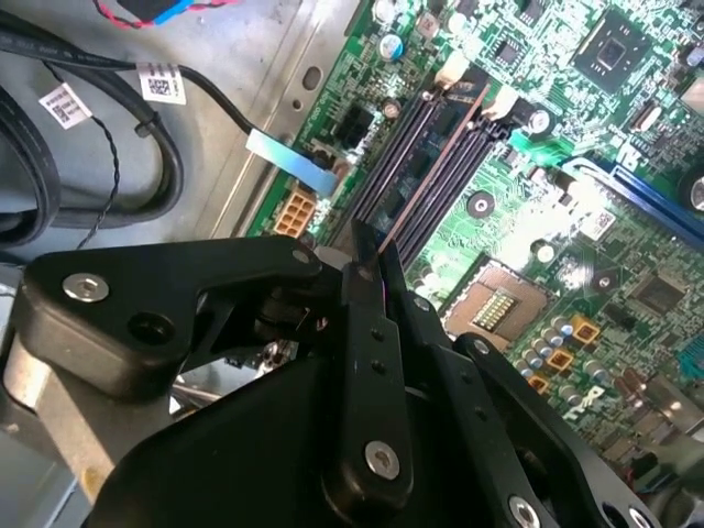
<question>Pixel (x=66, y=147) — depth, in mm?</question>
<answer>Approximately 178 mm</answer>
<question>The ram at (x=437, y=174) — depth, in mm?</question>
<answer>Approximately 171 mm</answer>
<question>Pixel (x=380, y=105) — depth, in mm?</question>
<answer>Approximately 163 mm</answer>
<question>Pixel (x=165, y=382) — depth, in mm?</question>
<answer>Approximately 69 mm</answer>
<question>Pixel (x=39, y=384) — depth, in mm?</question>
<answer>Approximately 68 mm</answer>
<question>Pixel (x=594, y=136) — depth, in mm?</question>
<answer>Approximately 174 mm</answer>
